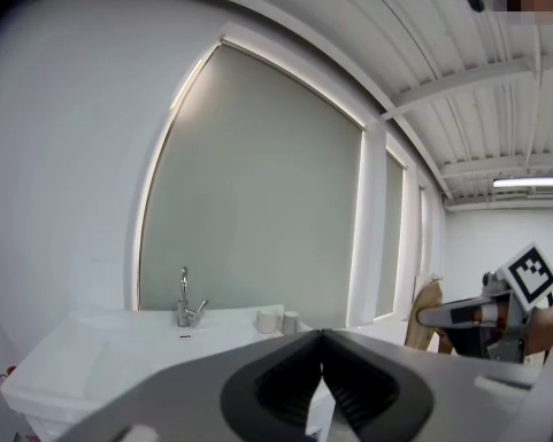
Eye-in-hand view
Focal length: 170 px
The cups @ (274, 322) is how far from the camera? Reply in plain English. Along the camera's viewing axis, the cups @ (274, 322) is 66.4 cm out.
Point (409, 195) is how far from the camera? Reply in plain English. Along the camera's viewing axis, point (409, 195) is 191.4 cm out.
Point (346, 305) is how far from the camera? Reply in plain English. Along the camera's viewing axis, point (346, 305) is 132.0 cm out.
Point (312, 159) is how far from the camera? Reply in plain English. Along the camera's viewing axis, point (312, 159) is 129.0 cm out.
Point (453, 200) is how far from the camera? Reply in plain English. Along the camera's viewing axis, point (453, 200) is 259.1 cm out.
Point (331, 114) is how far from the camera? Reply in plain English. Along the camera's viewing axis, point (331, 114) is 146.2 cm out.
